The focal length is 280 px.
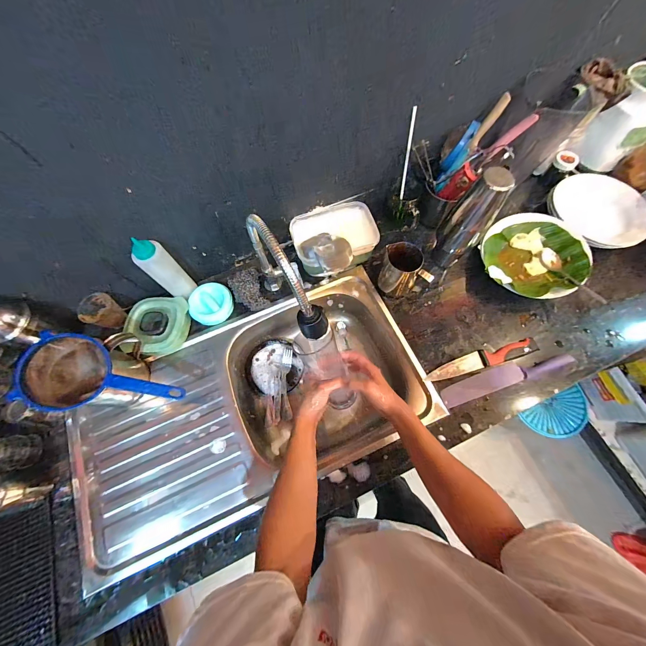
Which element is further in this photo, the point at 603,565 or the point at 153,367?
the point at 153,367

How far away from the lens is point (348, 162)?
61.1cm

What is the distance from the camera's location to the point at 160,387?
20.60 inches

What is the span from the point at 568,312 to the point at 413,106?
0.579 metres

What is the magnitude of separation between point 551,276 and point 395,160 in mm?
452

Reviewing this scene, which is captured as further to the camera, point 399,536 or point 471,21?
point 471,21

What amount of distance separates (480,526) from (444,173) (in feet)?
2.325

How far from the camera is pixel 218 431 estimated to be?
0.588 m

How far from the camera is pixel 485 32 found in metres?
0.504

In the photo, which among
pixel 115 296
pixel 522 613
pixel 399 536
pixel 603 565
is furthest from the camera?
pixel 115 296

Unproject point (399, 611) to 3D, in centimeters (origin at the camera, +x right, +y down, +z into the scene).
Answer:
(7.5, 28.3, 27.4)

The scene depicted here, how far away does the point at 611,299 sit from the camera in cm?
66.8

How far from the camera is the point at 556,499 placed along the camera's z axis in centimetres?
128.4

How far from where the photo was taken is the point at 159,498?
54.9 centimetres

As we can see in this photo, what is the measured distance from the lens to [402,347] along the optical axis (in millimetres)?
641

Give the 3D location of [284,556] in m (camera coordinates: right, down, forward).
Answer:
(-0.052, 0.313, 0.374)

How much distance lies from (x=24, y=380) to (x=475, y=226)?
88.6 cm

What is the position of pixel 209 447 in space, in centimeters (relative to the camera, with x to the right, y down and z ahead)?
(-23.4, 25.5, 57.3)

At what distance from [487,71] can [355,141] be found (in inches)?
11.68

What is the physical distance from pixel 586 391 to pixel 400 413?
1201mm

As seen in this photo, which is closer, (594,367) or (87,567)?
(87,567)

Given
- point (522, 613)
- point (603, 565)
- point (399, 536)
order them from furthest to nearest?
point (399, 536), point (603, 565), point (522, 613)

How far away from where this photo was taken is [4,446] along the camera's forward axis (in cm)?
52.2
